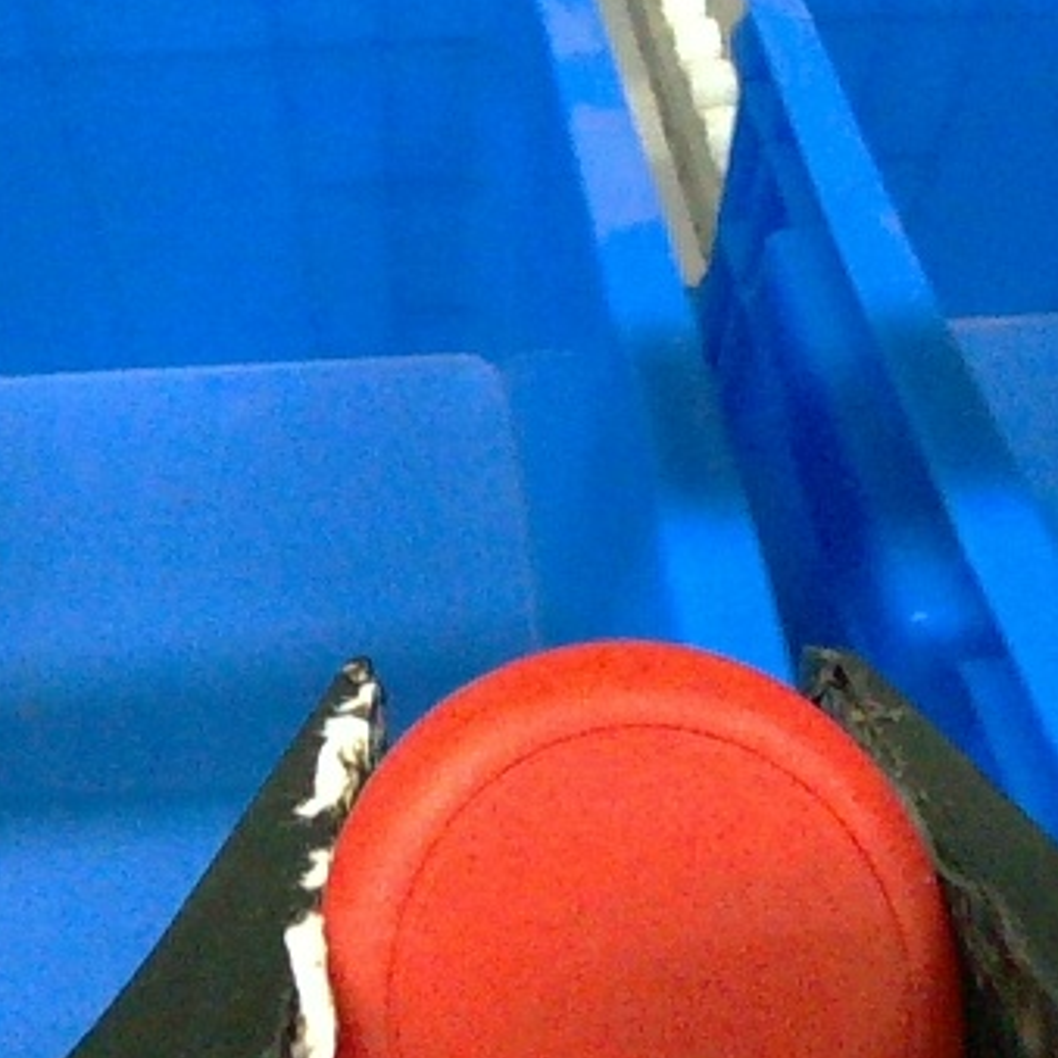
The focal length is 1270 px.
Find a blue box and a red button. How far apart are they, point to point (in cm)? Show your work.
Blue box: pixel (10, 354), depth: about 41.8 cm
Red button: pixel (635, 900), depth: about 6.8 cm
Gap in the image plane: about 17.4 cm
Depth gap = 41.8 - 6.8 = 35.0 cm
Straight-line distance = sqrt(gap in the image plane^2 + depth gap^2) = sqrt(17.4^2 + 35.0^2) = 39.1 cm
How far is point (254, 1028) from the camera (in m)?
0.061
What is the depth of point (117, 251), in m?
0.388
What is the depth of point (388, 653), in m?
0.371
